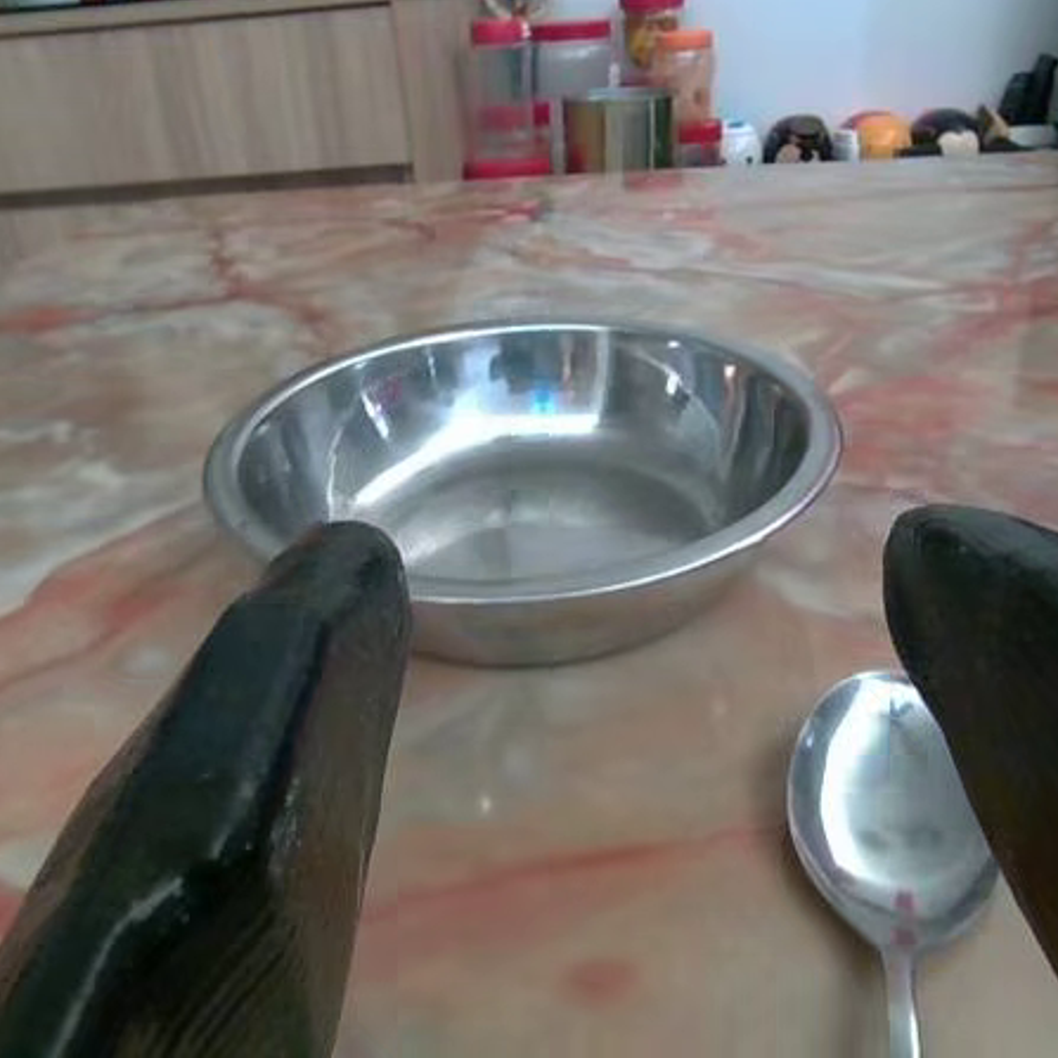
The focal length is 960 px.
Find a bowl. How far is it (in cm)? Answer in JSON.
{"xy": [524, 476], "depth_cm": 31.3}
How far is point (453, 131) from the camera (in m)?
1.129
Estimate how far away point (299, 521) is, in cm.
27.4
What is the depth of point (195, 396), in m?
0.434
